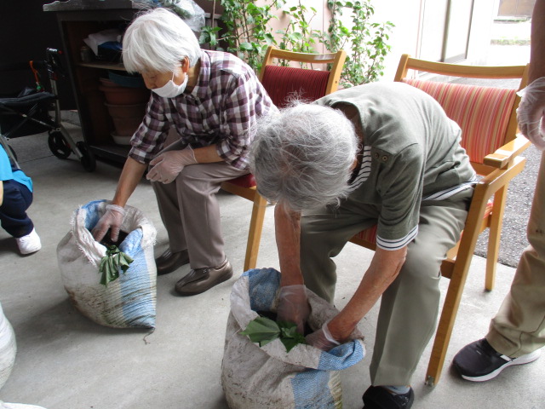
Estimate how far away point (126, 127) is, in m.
3.182
